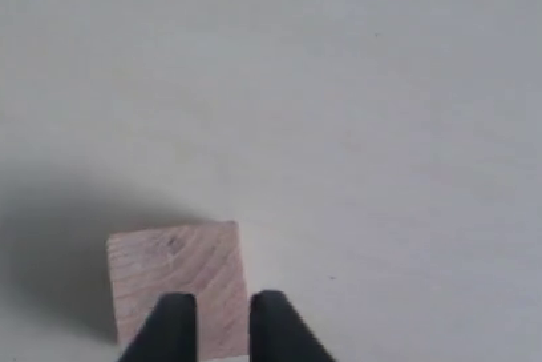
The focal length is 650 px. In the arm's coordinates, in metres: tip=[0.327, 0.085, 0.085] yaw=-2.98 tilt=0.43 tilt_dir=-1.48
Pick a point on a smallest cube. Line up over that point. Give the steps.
Smallest cube: pixel (193, 258)
Spot straight below the gripper: (209, 295)
Gap right in the picture ≈ -0.004 m
Gap up in the picture ≈ 0.011 m
Picture right, in the arm's axes = (cos(yaw), sin(yaw)) = (cos(-2.98), sin(-2.98)) = (-0.987, -0.161)
Picture up, in the arm's axes = (-sin(yaw), cos(yaw)) = (0.161, -0.987)
Move = gap right × picture right + gap up × picture up = -0.004 × (-0.987, -0.161) + 0.011 × (0.161, -0.987) = (0.006, -0.010) m
New position = tip + move = (0.327, 0.085) + (0.006, -0.010) = (0.333, 0.075) m
Distance to move = √(0.006² + (-0.010)²) = 0.012 m
Lined up already (within 0.02 m)? 0.012 < 0.02, so yes
